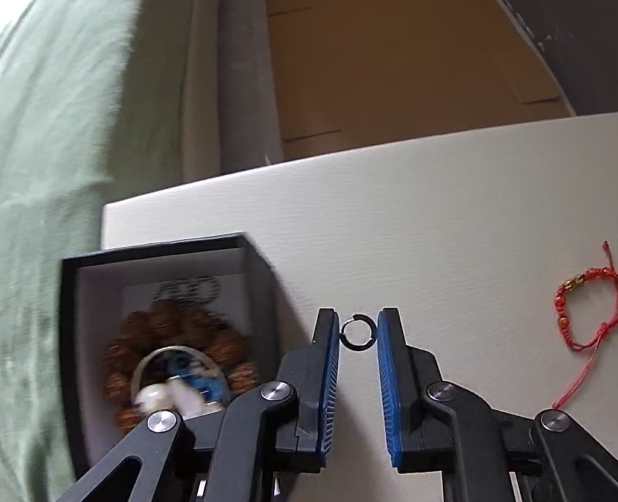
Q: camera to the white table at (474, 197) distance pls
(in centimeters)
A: 20.2 cm
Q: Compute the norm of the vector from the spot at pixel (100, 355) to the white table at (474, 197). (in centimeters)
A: 22.9 cm
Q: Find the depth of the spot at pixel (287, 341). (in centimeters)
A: 19.4 cm
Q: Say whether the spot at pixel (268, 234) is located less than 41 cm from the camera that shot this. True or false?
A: true
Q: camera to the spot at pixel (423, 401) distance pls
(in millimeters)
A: 75 mm
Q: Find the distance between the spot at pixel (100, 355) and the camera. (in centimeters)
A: 17.1 cm
